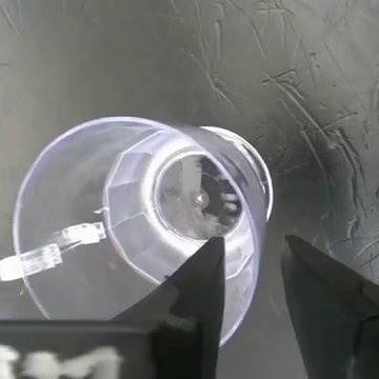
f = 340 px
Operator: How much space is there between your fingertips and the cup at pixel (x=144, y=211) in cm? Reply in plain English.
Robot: Approximately 8.1cm.
